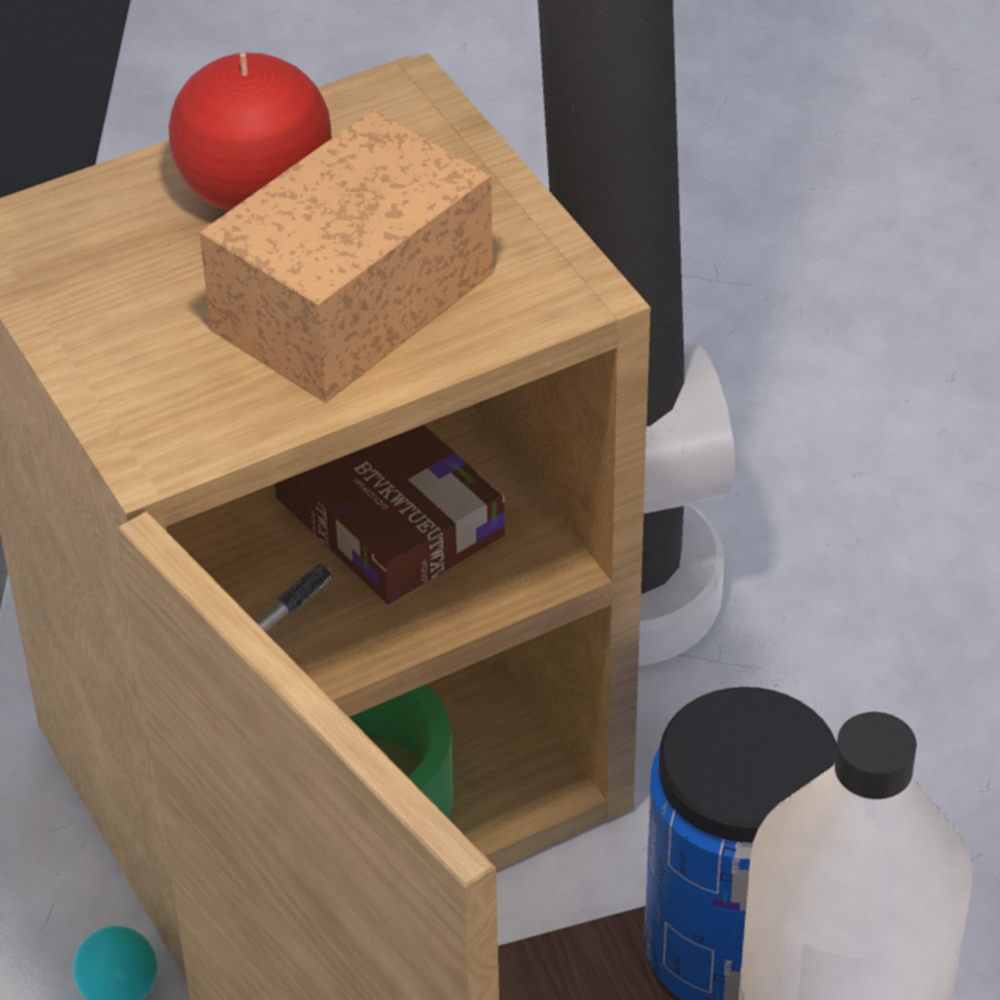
1. Find the depth of the ball near (115, 965). [m]
Approximately 1.39 meters.
2. How far away from the viewer does the box near (348, 253) sit? [m]
The box near (348, 253) sits about 1.19 meters away.
3. The point at (513, 896) — depth? [m]
About 1.46 meters.
4. Along the viewing direction, how far away is the jar near (717, 825)? [m]
Somewhere near 1.31 meters.
5. What's the length of the vector from the box near (348, 253) to the ball near (115, 965)? [m]
About 0.39 meters apart.
